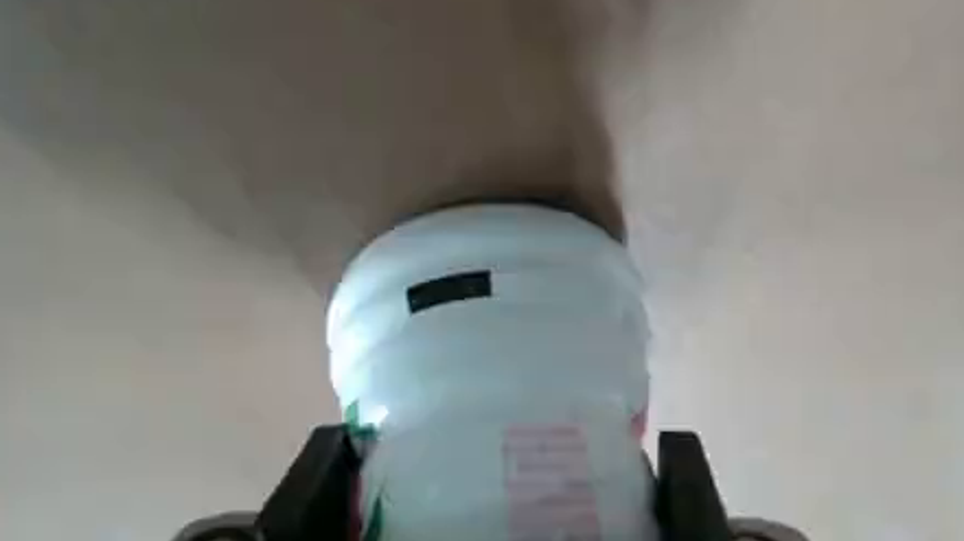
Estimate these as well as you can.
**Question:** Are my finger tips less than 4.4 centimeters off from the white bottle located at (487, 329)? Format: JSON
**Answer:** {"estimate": true}

